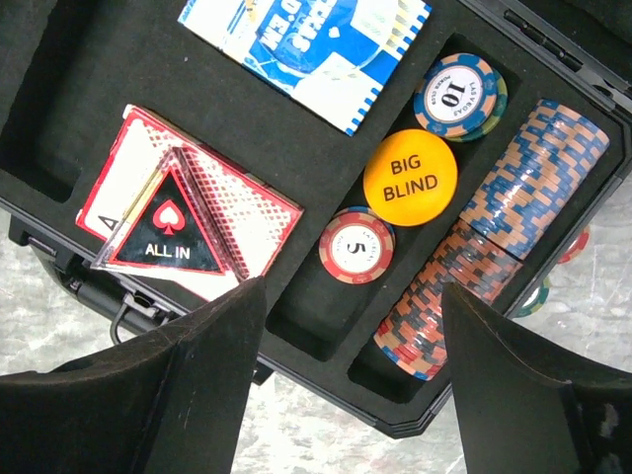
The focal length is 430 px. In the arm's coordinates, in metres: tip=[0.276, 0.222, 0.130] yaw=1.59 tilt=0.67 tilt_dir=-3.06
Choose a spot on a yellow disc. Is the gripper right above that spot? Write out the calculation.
Yellow disc: pixel (411, 173)
Going straight down, the gripper lands at: (365, 239)
Offset right in the picture ≈ 0.024 m
Offset up in the picture ≈ 0.036 m
Picture right, in the arm's axes = (cos(yaw), sin(yaw)) = (cos(1.59), sin(1.59)) = (-0.019, 1.000)
Picture up, in the arm's axes = (-sin(yaw), cos(yaw)) = (-1.000, -0.019)
Move = offset right × picture right + offset up × picture up = 0.024 × (-0.019, 1.000) + 0.036 × (-1.000, -0.019) = (-0.036, 0.023) m
New position = tip + move = (0.276, 0.222) + (-0.036, 0.023) = (0.240, 0.245) m
Length of the move = √((-0.036)² + 0.023²) = 0.043 m
Lined up (within 0.02 m)? 0.043 ≥ 0.02, so no
